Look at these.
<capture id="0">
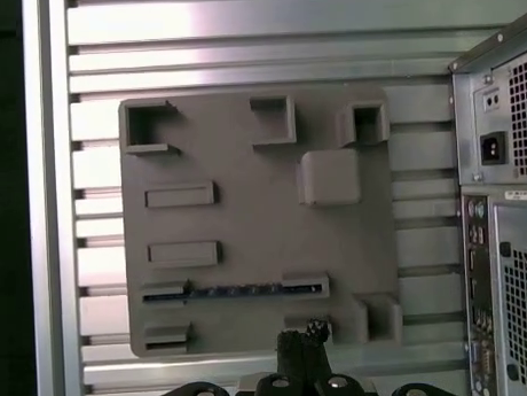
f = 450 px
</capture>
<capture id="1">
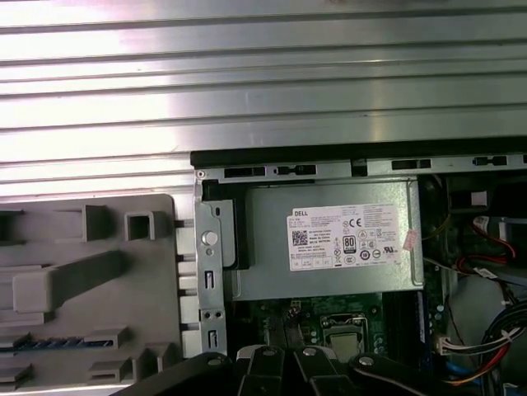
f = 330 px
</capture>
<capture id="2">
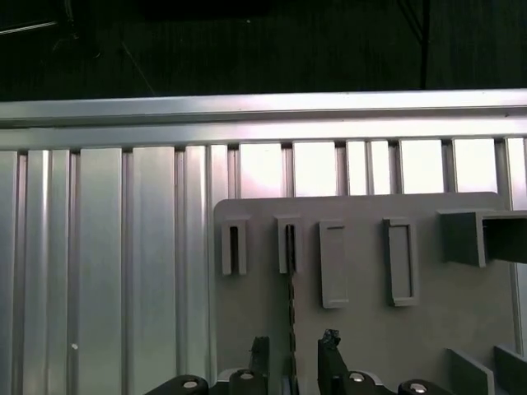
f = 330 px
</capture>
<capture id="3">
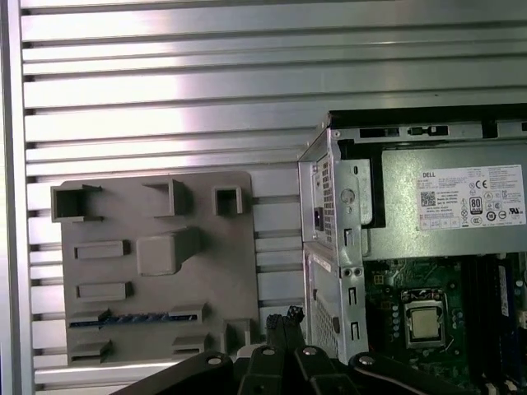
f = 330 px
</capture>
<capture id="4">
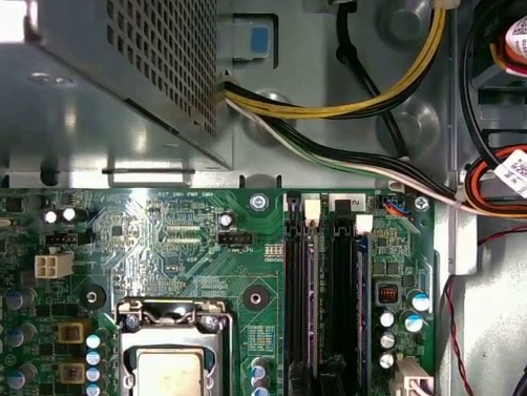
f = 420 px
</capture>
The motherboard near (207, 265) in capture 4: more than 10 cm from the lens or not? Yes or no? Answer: Yes
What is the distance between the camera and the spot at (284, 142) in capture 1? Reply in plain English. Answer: The spot at (284, 142) in capture 1 has a depth from the camera of 38.4 cm.
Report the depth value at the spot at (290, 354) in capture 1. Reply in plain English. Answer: The spot at (290, 354) in capture 1 appears at a camera distance of 11.6 cm.
